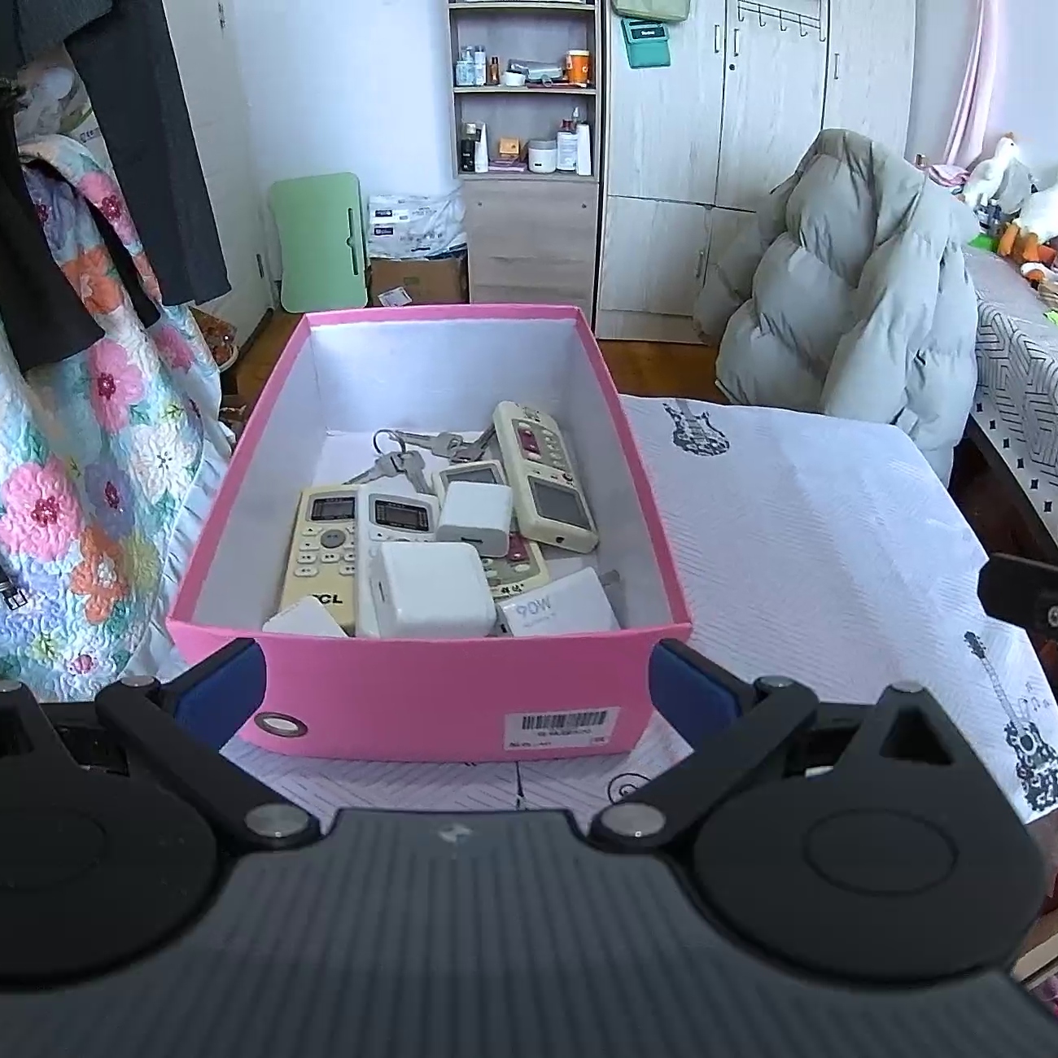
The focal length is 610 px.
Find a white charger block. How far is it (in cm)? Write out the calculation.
Pixel: (431, 589)
Opposite edges: (372, 590), (489, 590)
Apparent size = 489 − 372 = 117 px
True size ≈ 6.0 cm
Depth = focal length × true size / apparent size = 610 × 6.0 / 117 = 31.3 cm
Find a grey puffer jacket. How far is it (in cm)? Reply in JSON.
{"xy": [838, 303], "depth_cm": 83.1}
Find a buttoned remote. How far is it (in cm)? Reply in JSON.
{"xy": [322, 553], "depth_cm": 36.8}
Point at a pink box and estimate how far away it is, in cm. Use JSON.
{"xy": [422, 369], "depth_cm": 44.8}
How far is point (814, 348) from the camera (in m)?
0.896
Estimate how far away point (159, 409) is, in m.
1.061
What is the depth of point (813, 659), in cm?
30.6
